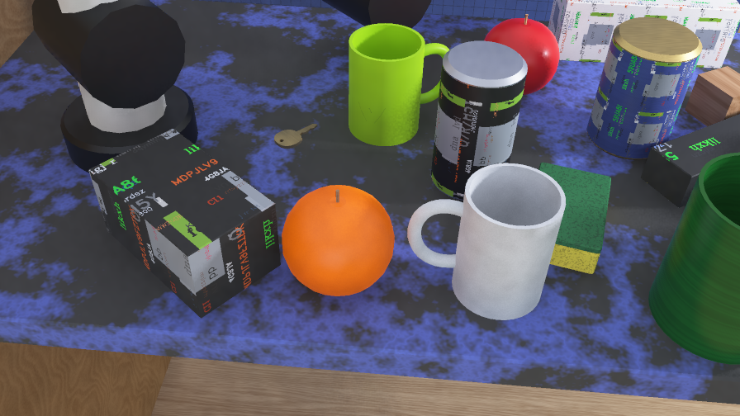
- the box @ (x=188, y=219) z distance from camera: 49.8 centimeters
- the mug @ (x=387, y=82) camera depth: 62.6 centimeters
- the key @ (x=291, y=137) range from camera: 67.5 centimeters
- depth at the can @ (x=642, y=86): 61.0 centimeters
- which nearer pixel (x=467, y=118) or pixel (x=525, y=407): Pixel (x=467, y=118)
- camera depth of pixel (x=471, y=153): 57.8 centimeters
